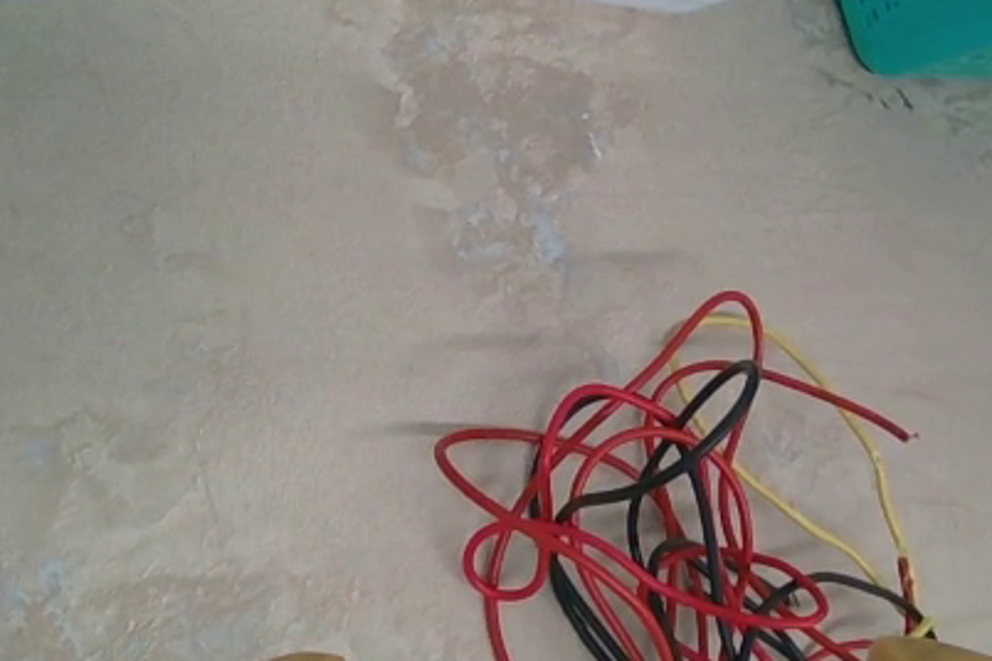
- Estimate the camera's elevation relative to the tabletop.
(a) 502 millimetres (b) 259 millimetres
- b
